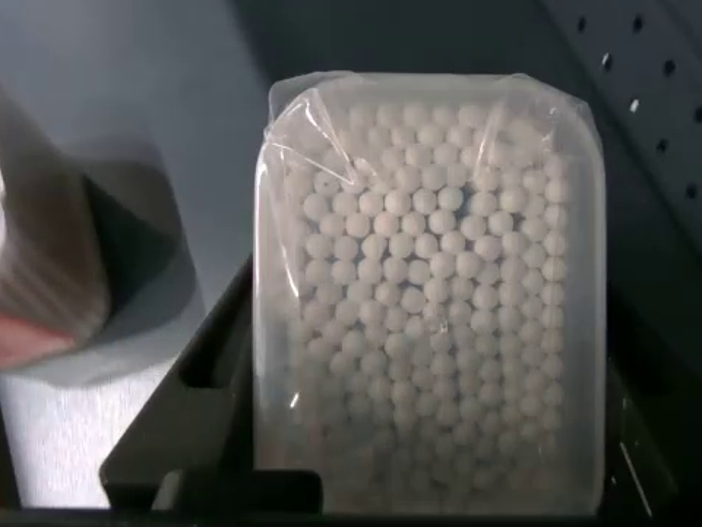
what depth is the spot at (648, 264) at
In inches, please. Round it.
Roughly 8 inches.
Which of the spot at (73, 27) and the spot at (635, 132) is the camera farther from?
The spot at (73, 27).
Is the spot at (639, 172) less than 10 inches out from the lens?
Yes.
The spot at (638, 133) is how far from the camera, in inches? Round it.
Roughly 8 inches.
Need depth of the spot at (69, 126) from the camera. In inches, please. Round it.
Roughly 9 inches.
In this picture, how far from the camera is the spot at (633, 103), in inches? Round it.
Roughly 8 inches.
